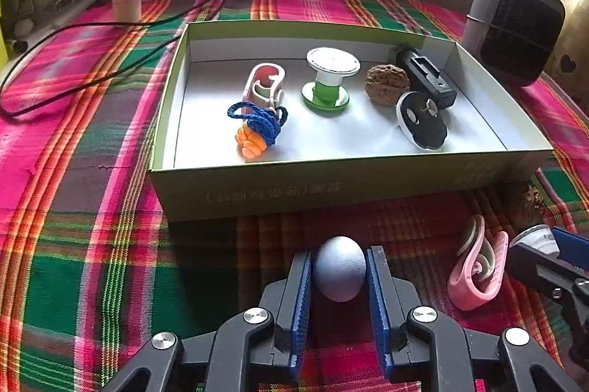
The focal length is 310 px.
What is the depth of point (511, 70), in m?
0.298
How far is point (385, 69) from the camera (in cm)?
20.1
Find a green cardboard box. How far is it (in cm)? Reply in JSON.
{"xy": [193, 149], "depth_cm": 15.4}
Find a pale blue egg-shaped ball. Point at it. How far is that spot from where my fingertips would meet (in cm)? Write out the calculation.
Where the fingertips would meet: pixel (337, 258), depth ≈ 13.1 cm
Pale blue egg-shaped ball: pixel (339, 268), depth ≈ 10.8 cm
Forward = object depth - fingertip depth = 10.8 - 13.1 = -2.3 cm
Right of the fingertips ≈ 0.1 cm
Down from the fingertips ≈ -0.2 cm
Straight-line distance = √(forward² + right² + down²) = √((-2.3)² + 0.1² + (-0.2)²) = 2.3 cm
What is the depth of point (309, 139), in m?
0.178
